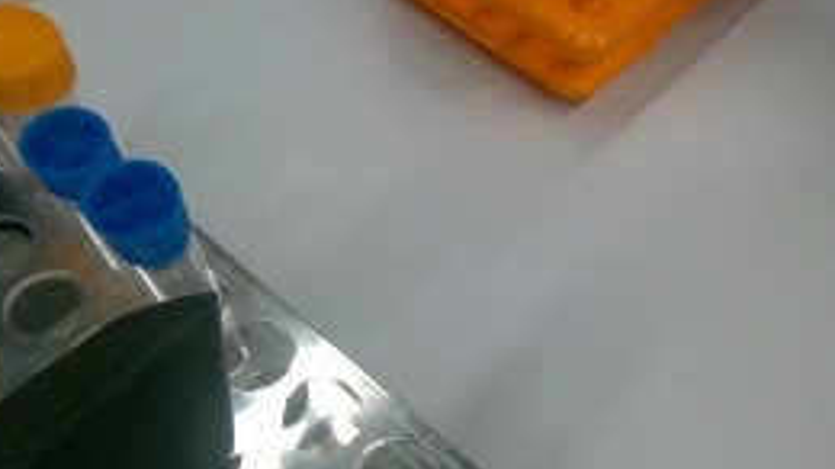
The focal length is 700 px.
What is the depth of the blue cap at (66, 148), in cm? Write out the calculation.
Physical span ≈ 1.6 cm
Opposite edges: (38, 174), (102, 115)
Span in pixels = √((102 − 38)² + (174 − 115)²) = 87 px
Depth = focal length × physical span ÷ span in pixels = 700 × 1.6 ÷ 87 = 12.9 cm
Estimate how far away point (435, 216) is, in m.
0.28
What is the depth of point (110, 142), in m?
0.14
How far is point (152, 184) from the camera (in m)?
0.13
